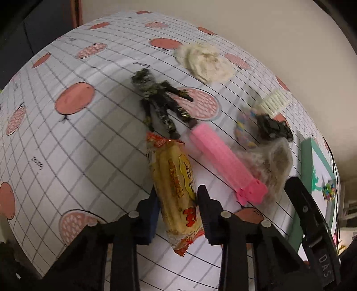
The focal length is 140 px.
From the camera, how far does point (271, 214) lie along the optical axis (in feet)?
0.491

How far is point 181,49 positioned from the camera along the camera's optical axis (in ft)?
0.615

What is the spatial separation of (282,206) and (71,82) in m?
0.395

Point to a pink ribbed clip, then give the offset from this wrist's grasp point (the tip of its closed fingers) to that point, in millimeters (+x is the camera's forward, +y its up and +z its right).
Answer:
[223, 161], offset (2, 27, 46)

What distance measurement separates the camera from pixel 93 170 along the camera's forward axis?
0.410 ft

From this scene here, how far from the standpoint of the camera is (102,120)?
0.473 ft

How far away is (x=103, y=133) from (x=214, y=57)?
0.203 m

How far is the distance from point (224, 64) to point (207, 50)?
0.124 ft

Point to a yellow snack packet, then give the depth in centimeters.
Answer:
[174,170], 10.3 centimeters

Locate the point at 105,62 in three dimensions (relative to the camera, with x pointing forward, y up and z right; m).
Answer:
(0.177, 0.159, -0.127)

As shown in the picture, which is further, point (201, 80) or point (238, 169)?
point (201, 80)

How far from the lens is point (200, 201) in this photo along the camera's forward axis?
96 mm

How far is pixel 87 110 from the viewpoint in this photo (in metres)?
0.144

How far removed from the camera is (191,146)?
0.157 meters

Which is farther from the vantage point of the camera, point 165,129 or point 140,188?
point 165,129

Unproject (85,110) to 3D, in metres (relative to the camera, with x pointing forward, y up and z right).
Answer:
(0.143, 0.057, -0.122)

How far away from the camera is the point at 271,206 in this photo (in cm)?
15.4

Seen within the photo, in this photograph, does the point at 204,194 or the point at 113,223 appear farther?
the point at 204,194

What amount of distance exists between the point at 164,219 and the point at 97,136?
4.53 inches
